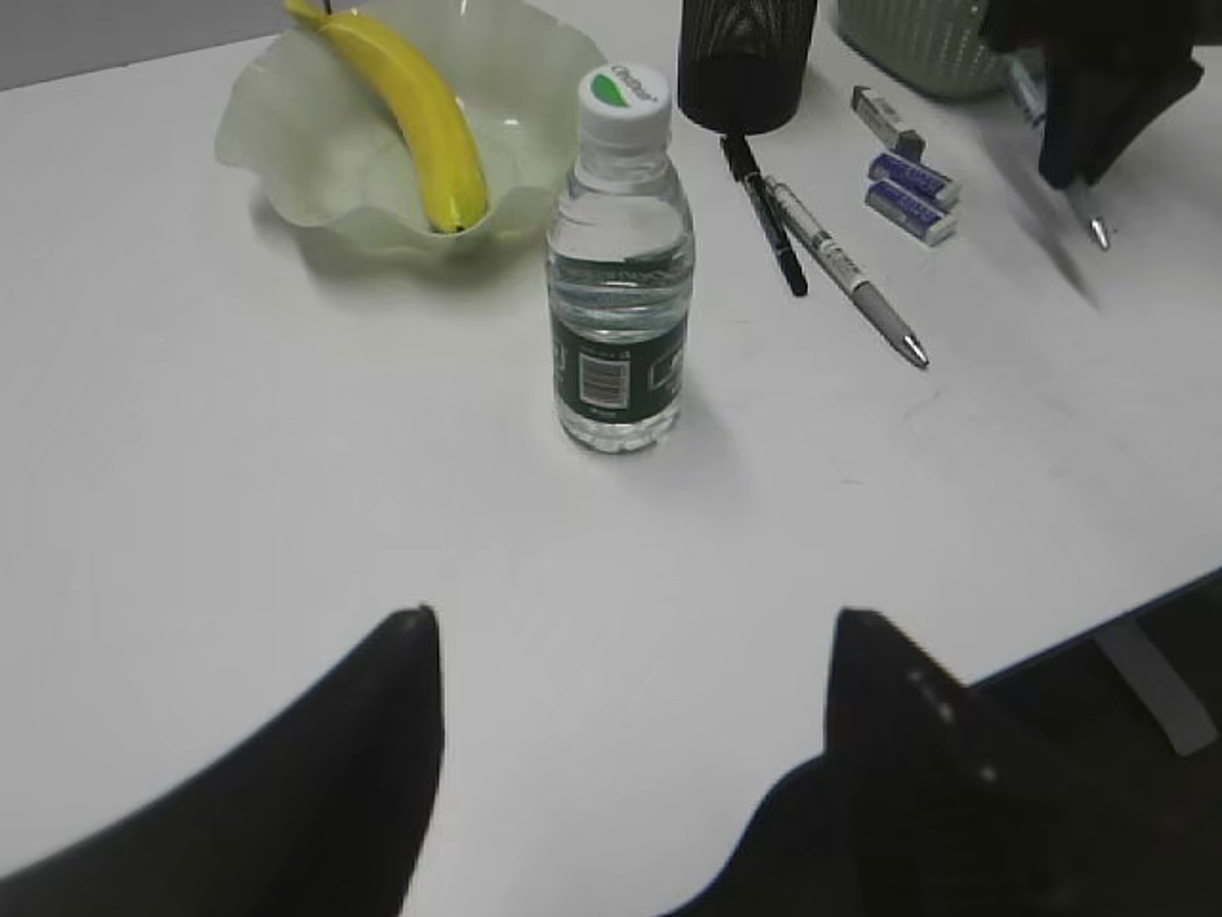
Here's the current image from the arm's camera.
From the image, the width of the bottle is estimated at 55mm.
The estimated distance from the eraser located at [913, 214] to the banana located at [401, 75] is 295mm.
